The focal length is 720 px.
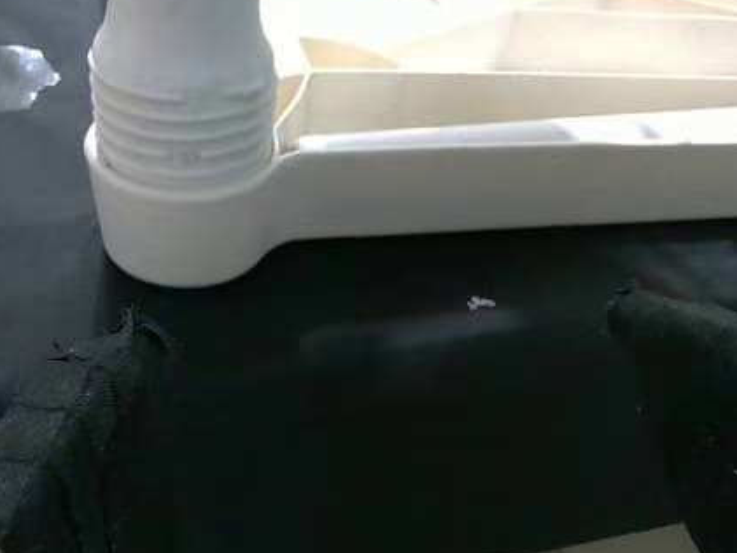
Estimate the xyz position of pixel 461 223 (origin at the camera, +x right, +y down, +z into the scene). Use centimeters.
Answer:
(3.2, -1.9, 24.7)

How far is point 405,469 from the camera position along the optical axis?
24.1 centimetres

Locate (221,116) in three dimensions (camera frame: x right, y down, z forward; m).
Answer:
(-0.036, -0.039, 0.171)

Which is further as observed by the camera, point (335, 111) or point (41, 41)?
point (41, 41)

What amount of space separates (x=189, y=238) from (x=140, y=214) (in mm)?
14

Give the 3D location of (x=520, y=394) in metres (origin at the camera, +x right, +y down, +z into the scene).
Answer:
(0.050, 0.039, 0.237)

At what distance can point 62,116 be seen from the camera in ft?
0.928

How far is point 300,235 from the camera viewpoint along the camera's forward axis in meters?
0.227

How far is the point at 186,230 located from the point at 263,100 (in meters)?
0.041

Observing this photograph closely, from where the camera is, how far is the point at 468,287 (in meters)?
0.241

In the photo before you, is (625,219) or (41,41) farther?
(41,41)

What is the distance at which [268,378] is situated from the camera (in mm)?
209

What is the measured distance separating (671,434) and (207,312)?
0.154m

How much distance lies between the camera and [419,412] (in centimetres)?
22.7

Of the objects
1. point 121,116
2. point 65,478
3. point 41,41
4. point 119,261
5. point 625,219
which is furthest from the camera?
point 41,41

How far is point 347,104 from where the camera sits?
0.820ft

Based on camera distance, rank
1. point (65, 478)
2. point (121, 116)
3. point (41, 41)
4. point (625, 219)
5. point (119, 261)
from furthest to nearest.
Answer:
point (41, 41) > point (625, 219) > point (119, 261) > point (121, 116) > point (65, 478)

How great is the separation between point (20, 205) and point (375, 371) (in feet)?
0.442

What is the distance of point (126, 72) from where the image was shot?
0.551ft

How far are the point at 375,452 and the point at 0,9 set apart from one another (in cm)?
28.8

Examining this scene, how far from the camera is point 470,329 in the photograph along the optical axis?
0.229m

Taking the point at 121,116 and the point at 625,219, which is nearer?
the point at 121,116
